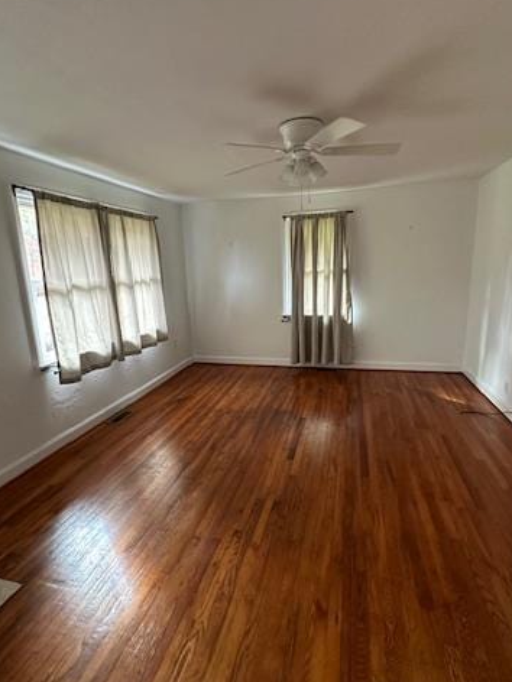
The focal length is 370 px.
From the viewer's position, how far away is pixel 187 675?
1341 millimetres

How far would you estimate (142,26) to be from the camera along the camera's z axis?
1354mm

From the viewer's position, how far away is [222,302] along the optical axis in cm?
545

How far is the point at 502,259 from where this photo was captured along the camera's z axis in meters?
3.66

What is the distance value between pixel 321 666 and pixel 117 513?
4.70 ft

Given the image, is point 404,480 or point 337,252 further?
point 337,252

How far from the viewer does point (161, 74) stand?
168 cm

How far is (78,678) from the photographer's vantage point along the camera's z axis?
1334 mm

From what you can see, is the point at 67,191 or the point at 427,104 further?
the point at 67,191

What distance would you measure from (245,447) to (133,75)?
254 centimetres

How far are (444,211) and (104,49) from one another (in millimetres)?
4192

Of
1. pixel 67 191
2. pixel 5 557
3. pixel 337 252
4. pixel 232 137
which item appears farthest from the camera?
pixel 337 252

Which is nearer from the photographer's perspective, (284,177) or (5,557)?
(5,557)

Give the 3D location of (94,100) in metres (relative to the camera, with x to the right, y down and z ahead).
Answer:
(-0.83, -1.23, 1.91)

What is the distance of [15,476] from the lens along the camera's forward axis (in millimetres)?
2674

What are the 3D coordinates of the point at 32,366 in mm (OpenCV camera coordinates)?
(-1746, 201, 2848)

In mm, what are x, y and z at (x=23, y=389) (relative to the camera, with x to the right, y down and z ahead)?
(-1775, 374, 2783)

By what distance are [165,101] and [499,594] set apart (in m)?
2.86

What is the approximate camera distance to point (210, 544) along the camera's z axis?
199 cm

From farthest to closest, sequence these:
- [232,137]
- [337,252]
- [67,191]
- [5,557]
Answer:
[337,252] > [67,191] > [232,137] > [5,557]

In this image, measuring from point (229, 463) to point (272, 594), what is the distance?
1202mm

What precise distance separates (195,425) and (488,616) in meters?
2.52

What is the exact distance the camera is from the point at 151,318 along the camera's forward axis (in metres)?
4.36
